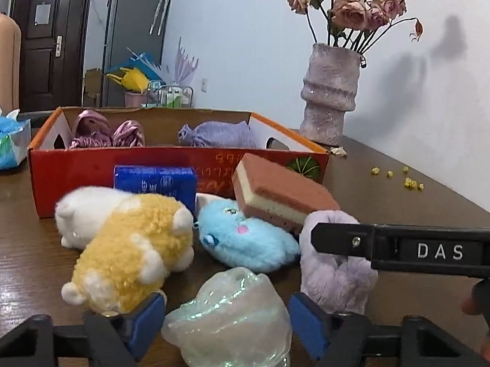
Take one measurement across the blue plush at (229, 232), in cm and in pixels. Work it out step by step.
True size ≈ 8.1 cm
Edges: (198, 214), (285, 265)
Size in the image = √((285 − 198)² + (265 − 214)²) = 101 px
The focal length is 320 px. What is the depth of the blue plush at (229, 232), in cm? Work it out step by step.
Depth = focal length × true size ÷ size in the image = 320 × 8.1 ÷ 101 = 25.7 cm
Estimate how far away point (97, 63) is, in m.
3.851
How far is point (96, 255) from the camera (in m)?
0.174
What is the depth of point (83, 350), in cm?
8.5
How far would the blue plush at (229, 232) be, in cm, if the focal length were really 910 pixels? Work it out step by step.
Depth = focal length × true size ÷ size in the image = 910 × 8.1 ÷ 101 = 73.0 cm
